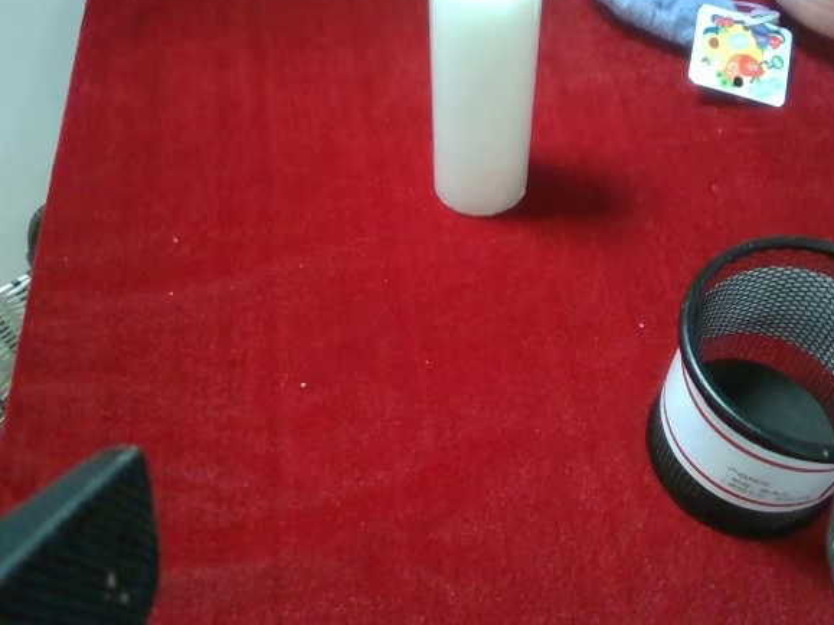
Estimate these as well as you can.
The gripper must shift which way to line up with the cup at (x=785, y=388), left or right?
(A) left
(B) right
(B) right
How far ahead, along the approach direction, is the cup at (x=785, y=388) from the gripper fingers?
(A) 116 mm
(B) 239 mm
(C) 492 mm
(B) 239 mm
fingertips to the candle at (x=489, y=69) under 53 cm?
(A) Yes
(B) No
(A) Yes
